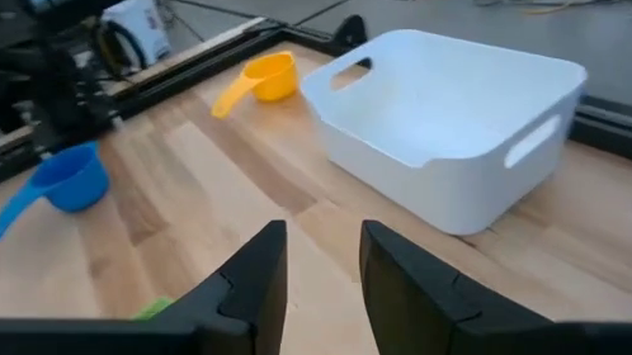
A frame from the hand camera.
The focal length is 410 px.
Q1. From where the camera sits, does the spot at pixel (141, 123) lie nearer than the white basket located at (446, 128)? Format: JSON
A1. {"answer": false}

Q2. what is the distance from camera to the spot at pixel (474, 25) minus the distance to the spot at pixel (32, 95)
Measure in inches. Format: JSON
A2. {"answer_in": 95.9}

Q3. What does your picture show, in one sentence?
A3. It shows a wooden table holding a white basket with cut-out handles, a yellow scoop and a blue scoop, seen past two black gripper fingers.

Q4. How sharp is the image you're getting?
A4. Somewhat soft and blurry.

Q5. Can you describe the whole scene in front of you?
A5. I'm looking at a wooden work surface with a white plastic basket on the right, a yellow scoop next to it and a blue scoop on the left. A bit of something bright green shows near my black gripper fingers at the bottom. Dark rails run along the far side of the surface, with some blurry equipment at the upper left.

